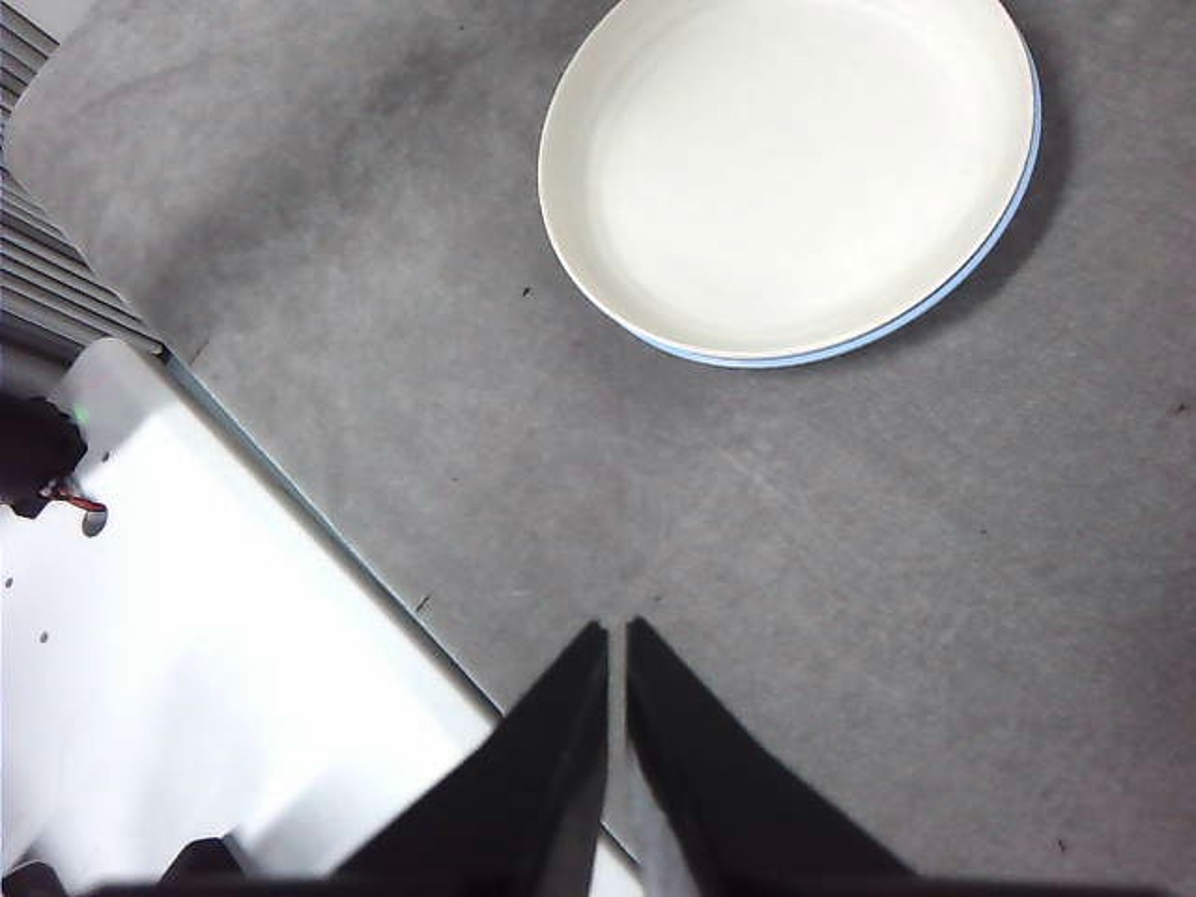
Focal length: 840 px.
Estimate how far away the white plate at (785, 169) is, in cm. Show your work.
Real size ~ 20.8 cm
Edge pixels: (539, 184), (1026, 184)
Size in the image = 1026 - 539 = 487 px
Depth = focal length * real size / size in the image = 840 * 20.8 / 487 = 35.9 cm
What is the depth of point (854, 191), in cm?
35.7
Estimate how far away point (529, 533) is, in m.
0.377
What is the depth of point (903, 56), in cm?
36.5
